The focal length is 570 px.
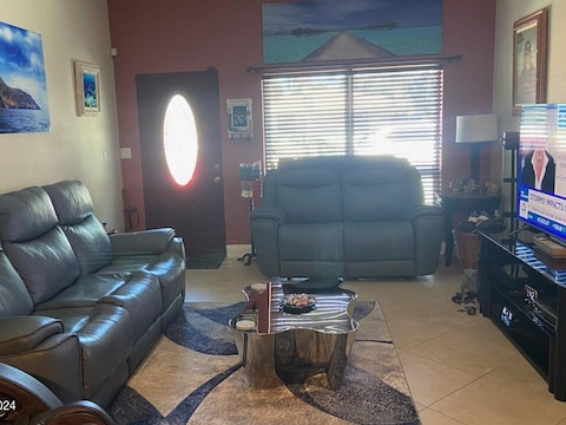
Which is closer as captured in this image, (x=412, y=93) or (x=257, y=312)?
(x=257, y=312)

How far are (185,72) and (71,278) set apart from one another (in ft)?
9.93

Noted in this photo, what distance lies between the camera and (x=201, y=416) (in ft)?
8.96

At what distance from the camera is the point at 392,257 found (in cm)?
484

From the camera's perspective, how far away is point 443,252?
5776 mm

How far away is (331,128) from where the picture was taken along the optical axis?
19.4 feet

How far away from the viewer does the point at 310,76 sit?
583cm

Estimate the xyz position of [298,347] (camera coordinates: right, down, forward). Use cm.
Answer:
(8, 71, 300)

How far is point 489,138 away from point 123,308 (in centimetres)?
369

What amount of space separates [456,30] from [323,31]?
1.28 meters

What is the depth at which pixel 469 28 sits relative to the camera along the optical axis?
5.60 m

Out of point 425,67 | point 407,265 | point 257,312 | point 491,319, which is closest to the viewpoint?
point 257,312

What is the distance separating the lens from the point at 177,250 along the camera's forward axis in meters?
4.18

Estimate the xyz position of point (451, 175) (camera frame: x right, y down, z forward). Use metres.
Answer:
(1.70, -0.38, 5.84)

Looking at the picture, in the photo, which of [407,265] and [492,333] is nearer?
[492,333]

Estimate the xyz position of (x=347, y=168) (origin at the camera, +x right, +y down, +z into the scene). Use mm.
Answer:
(615, -425, 5493)

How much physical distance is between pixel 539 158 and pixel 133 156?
4.08 m

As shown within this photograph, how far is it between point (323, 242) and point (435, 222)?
94cm

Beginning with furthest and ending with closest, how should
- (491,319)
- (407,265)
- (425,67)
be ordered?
1. (425,67)
2. (407,265)
3. (491,319)

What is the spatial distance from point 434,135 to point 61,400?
4579mm

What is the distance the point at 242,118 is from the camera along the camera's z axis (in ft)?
19.3

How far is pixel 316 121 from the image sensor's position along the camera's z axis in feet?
19.4

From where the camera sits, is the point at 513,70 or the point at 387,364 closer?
the point at 387,364
